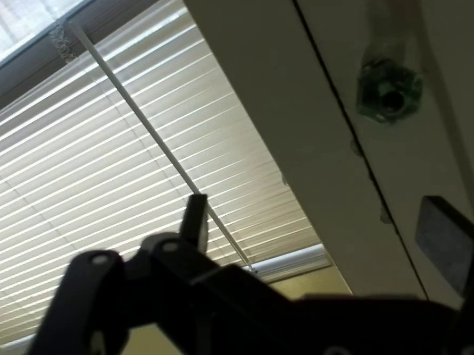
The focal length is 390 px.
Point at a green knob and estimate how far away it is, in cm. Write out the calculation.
Pixel: (390, 84)
Edges: (358, 89), (421, 94)
Span in the image = √((421 - 358)² + (94 - 89)²) = 63 px
Actual span ≈ 2.6 cm
Depth = focal length · actual span / span in the image = 390 · 2.6 / 63 = 16.1 cm
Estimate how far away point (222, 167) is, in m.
0.611
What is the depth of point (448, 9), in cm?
17.6
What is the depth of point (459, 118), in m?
0.201
